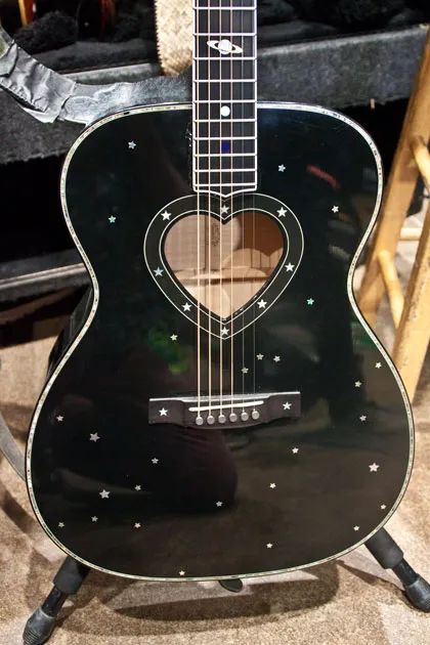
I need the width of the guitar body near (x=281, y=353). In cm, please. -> The estimated width of the guitar body near (x=281, y=353) is 33.0 cm.
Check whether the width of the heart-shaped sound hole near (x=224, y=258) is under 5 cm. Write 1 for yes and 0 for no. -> 0
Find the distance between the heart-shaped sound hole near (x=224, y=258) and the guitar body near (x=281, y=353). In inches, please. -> The estimated distance from the guitar body near (x=281, y=353) to the heart-shaped sound hole near (x=224, y=258) is 4.2 in.
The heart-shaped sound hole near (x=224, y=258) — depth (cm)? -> Measured from the camera, the heart-shaped sound hole near (x=224, y=258) is 109.4 cm away.
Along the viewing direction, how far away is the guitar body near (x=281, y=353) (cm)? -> In camera coordinates, the guitar body near (x=281, y=353) has a depth of 108.1 cm.
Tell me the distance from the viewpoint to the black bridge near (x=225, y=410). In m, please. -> The black bridge near (x=225, y=410) appears at a camera distance of 1.089 m.
